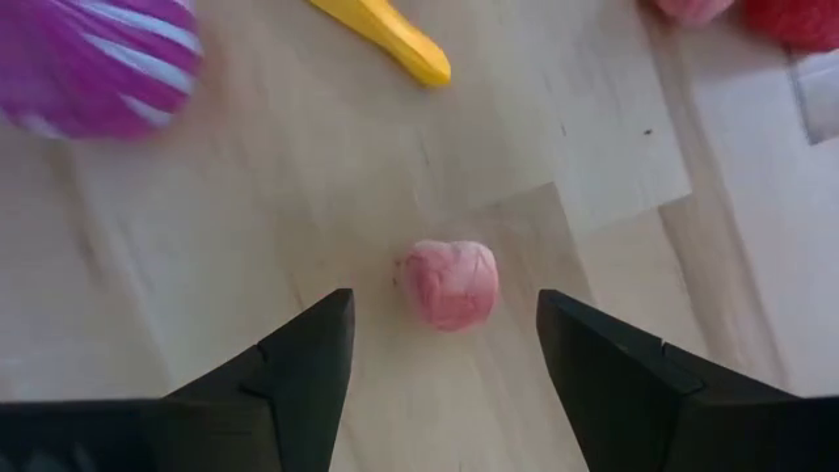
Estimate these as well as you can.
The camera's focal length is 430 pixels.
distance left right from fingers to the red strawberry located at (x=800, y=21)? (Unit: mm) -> Best guess: 107 millimetres to the right.
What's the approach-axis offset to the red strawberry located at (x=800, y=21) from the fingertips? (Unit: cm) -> That'd be 5.0 centimetres.
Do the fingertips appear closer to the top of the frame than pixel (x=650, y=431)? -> Yes.
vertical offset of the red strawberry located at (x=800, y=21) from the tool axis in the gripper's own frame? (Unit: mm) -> It's 72 millimetres up.
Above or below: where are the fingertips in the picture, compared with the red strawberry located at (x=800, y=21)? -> The fingertips appear below the red strawberry located at (x=800, y=21) in the picture.
